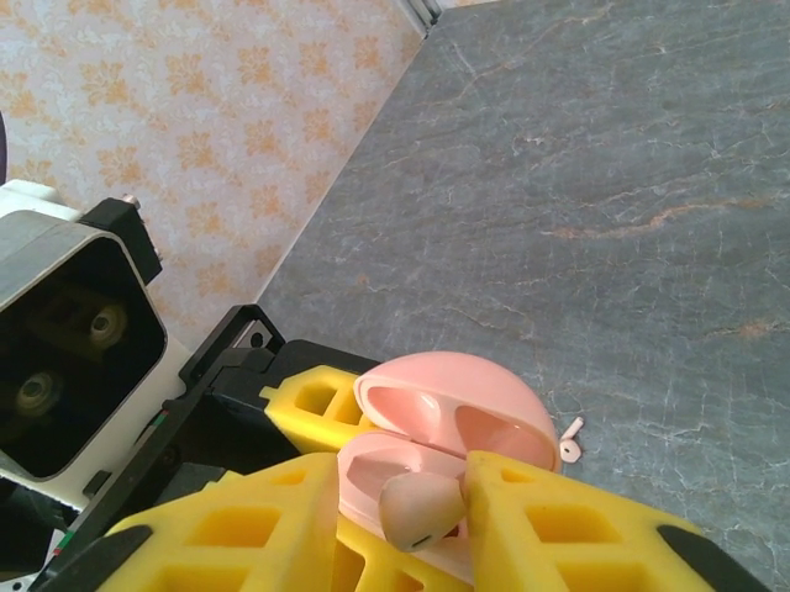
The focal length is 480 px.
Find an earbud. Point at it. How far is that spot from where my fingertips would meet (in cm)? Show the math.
Where the fingertips would meet: pixel (401, 473), depth: about 9.3 cm
Earbud: pixel (421, 505), depth: about 8.6 cm
Ahead = object depth - fingertip depth = 8.6 - 9.3 = -0.7 cm
Right of the fingertips: about 0.3 cm
Down from the fingertips: about 0.3 cm
Total distance = sqrt(ahead^2 + right^2 + down^2) = sqrt((-0.7)^2 + 0.3^2 + 0.3^2) = 0.8 cm
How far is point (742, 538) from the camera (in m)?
0.275
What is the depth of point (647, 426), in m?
0.329
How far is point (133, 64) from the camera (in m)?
0.574
